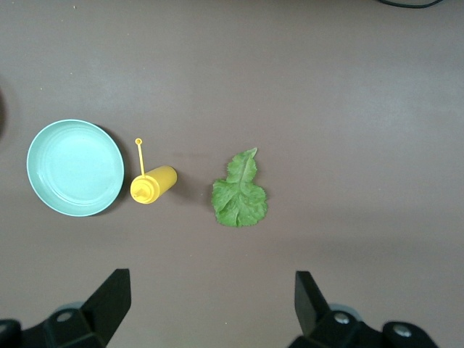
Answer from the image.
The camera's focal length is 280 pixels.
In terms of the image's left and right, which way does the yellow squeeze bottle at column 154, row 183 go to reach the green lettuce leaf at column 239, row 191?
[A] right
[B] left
A
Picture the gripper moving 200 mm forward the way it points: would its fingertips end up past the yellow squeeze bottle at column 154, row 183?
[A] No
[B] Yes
A
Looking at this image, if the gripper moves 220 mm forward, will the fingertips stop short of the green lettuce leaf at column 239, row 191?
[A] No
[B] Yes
B
